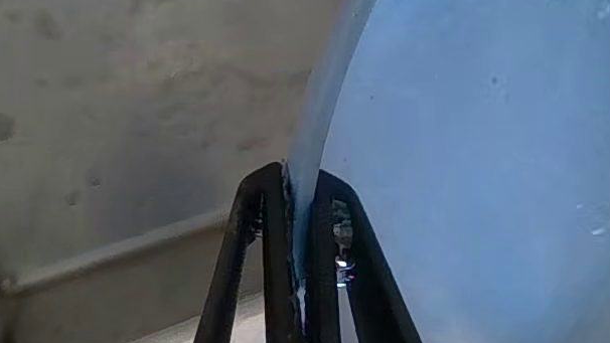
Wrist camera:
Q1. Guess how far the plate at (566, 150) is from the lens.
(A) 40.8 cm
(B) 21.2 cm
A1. B

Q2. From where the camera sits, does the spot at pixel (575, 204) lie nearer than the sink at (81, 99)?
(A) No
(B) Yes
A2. B

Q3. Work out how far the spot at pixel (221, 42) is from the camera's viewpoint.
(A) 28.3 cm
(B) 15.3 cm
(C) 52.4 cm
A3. C

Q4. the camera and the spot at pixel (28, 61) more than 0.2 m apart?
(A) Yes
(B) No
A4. A

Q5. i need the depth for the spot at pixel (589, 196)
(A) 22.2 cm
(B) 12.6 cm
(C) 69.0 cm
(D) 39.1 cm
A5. A

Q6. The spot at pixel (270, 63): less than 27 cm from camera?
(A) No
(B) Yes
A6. A

